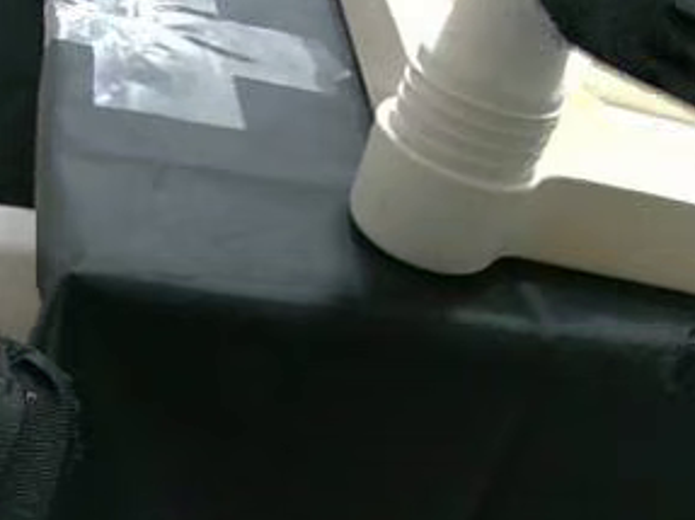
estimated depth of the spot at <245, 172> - 0.328 meters
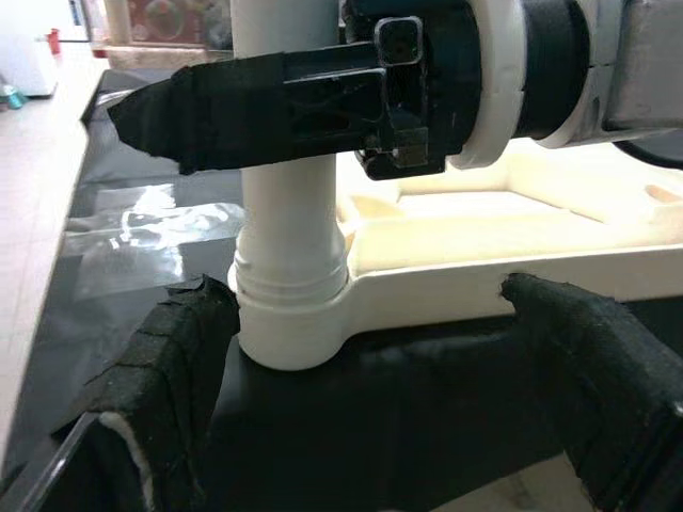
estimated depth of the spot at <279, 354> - 0.195 meters
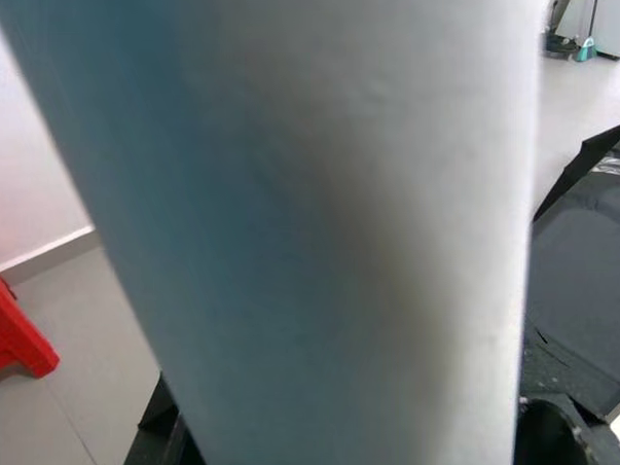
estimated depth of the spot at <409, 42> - 0.039 meters
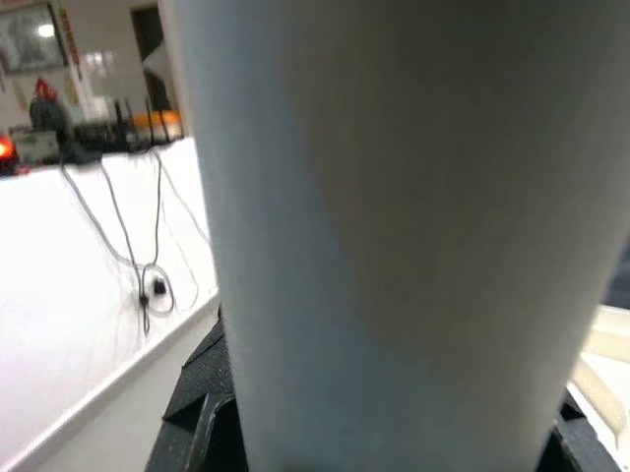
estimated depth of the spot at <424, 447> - 0.057 meters
